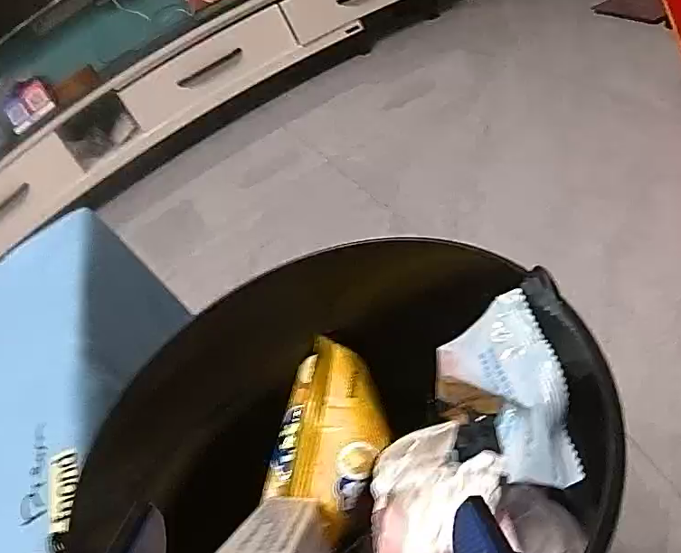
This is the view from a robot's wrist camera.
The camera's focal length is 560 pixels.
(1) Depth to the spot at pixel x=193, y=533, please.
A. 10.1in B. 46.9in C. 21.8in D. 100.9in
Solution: A
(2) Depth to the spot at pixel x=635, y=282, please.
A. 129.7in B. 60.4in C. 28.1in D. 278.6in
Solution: C
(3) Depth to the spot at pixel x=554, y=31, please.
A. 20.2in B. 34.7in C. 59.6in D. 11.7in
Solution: C
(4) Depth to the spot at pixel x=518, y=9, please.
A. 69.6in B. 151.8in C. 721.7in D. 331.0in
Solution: A
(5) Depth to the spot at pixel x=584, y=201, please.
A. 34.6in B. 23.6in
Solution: A
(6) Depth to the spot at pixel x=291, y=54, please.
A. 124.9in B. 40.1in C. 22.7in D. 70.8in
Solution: D
